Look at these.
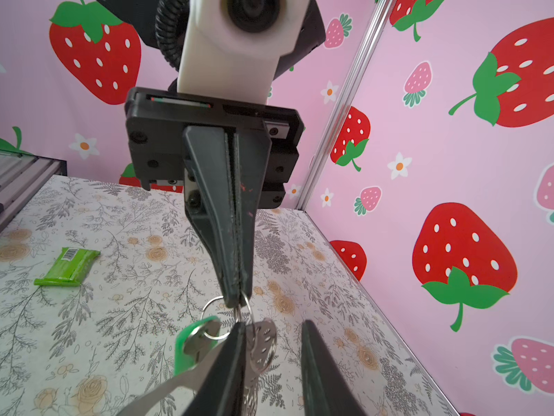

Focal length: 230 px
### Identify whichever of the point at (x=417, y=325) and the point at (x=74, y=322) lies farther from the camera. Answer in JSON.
{"answer": "point at (x=417, y=325)"}

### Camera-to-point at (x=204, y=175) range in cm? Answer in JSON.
{"answer_cm": 10.8}

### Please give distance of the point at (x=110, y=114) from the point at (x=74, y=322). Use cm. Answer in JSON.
{"answer_cm": 47.4}

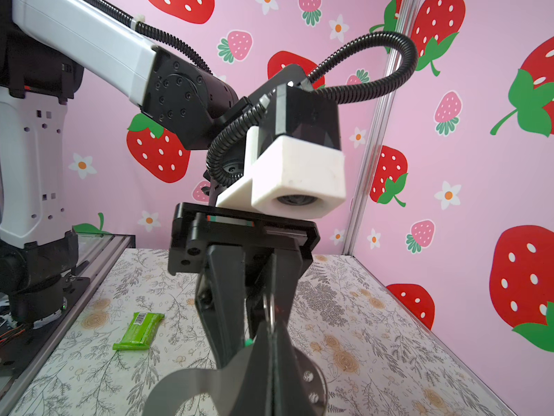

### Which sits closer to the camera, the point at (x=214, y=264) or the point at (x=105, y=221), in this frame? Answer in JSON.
{"answer": "point at (x=214, y=264)"}

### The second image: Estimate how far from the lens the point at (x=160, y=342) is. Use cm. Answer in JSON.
{"answer_cm": 39.8}

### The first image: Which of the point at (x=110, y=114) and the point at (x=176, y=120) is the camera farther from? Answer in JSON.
{"answer": "point at (x=110, y=114)"}

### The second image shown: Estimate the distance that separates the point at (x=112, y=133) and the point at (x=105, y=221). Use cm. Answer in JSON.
{"answer_cm": 23.6}

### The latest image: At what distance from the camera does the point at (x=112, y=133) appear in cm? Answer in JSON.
{"answer_cm": 60.9}

